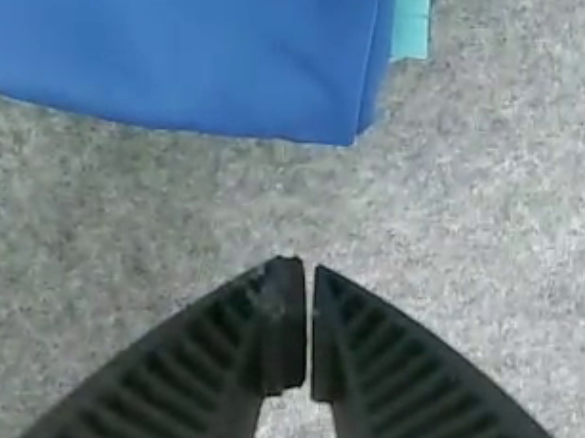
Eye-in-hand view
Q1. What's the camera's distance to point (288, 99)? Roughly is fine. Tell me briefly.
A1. Point (288, 99) sits 8 inches from the camera.

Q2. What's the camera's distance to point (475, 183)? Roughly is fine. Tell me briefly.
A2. Point (475, 183) sits 10 inches from the camera.

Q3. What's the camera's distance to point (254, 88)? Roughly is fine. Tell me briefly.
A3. Point (254, 88) sits 8 inches from the camera.

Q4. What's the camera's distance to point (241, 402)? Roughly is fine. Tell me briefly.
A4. Point (241, 402) sits 4 inches from the camera.

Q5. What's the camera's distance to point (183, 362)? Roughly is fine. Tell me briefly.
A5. Point (183, 362) sits 4 inches from the camera.

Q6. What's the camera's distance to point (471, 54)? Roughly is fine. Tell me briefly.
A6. Point (471, 54) sits 10 inches from the camera.

